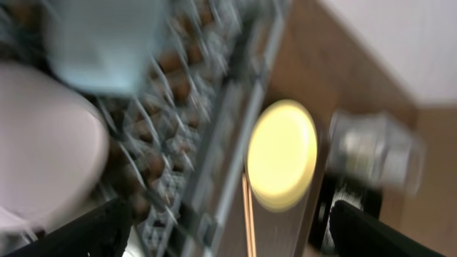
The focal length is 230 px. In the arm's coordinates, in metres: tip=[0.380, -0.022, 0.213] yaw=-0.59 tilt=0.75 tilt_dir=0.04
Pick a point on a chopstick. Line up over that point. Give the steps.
Chopstick: at (246, 186)
Spot straight below the gripper: (117, 151)
Offset right in the image ≈ 0.202 m
Offset up in the image ≈ -0.075 m
Image right, in the arm's axes = (cos(yaw), sin(yaw)) = (cos(-0.59), sin(-0.59)) = (0.831, -0.556)
Image up, in the arm's axes = (-sin(yaw), cos(yaw)) = (0.556, 0.831)
Move = offset right · image right + offset up · image up = 0.202 · (0.831, -0.556) + (-0.075) · (0.556, 0.831) = (0.126, -0.175) m
New position = tip + move = (0.380, -0.022) + (0.126, -0.175) = (0.506, -0.197) m
Length of the move = √(0.126² + (-0.175)²) = 0.216 m
Lined up before moving (within 0.02 m)? 0.216 ≥ 0.02, so no
